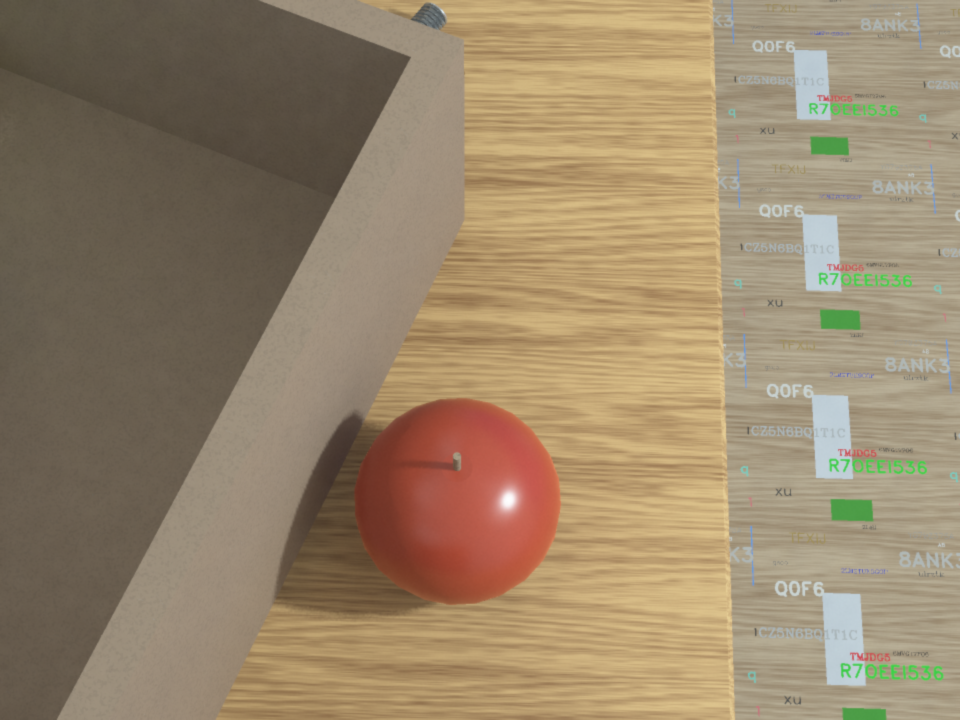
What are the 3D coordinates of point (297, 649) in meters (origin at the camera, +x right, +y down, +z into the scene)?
(-0.063, 0.099, 0.611)

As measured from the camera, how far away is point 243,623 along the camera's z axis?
1.925 feet

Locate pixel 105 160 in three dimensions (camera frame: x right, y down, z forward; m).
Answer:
(-0.145, -0.077, 0.686)

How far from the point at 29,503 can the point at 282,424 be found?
139 millimetres

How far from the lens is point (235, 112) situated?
0.653m

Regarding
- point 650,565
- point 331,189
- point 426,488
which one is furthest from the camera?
point 331,189

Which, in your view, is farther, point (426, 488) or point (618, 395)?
point (618, 395)

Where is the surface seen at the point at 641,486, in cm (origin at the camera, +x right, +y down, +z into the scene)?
(5.8, 4.5, 63.7)

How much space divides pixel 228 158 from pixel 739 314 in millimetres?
994

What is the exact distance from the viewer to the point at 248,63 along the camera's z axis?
61.6cm

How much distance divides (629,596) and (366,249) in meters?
0.160

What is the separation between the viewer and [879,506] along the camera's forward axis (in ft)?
5.077

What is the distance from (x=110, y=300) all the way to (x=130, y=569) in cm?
10.5

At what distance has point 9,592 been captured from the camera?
616mm

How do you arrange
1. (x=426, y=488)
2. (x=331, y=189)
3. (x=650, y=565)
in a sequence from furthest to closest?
1. (x=331, y=189)
2. (x=650, y=565)
3. (x=426, y=488)

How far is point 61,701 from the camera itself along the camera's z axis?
1.970 ft

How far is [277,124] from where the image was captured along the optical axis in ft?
2.123

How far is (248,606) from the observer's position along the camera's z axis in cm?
58.4

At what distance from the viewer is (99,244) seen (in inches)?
26.44

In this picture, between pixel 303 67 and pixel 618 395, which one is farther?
pixel 618 395

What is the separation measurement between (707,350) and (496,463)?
0.122m

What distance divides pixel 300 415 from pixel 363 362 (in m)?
0.060

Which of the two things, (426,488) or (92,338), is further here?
(92,338)
